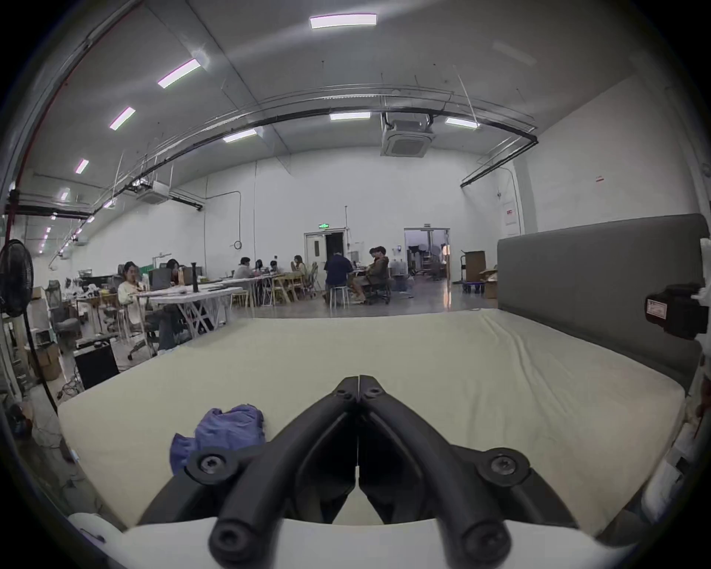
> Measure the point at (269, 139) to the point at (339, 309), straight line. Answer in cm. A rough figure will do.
Approximately 530 cm
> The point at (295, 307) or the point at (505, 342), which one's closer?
The point at (505, 342)
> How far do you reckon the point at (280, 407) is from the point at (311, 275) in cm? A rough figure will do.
Approximately 596 cm
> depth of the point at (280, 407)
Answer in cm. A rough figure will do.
Approximately 48 cm
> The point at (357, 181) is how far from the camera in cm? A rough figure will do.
Approximately 694 cm
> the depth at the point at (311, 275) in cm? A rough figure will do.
Approximately 630 cm
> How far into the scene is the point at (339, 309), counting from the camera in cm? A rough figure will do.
Approximately 422 cm
